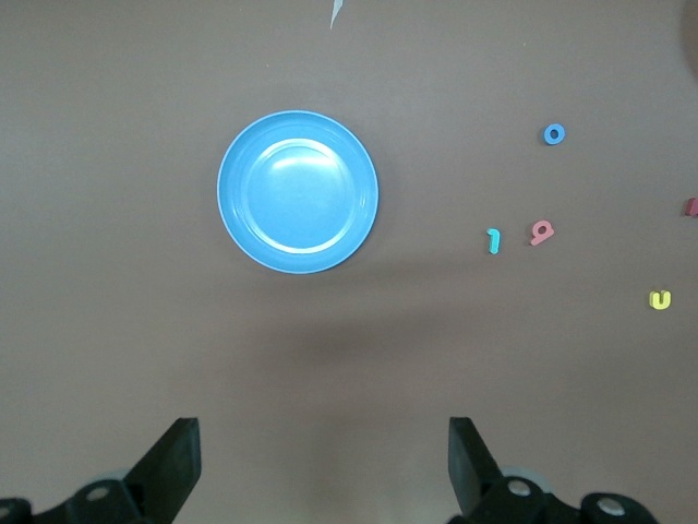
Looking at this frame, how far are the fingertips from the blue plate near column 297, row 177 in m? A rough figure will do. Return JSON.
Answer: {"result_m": 0.41}
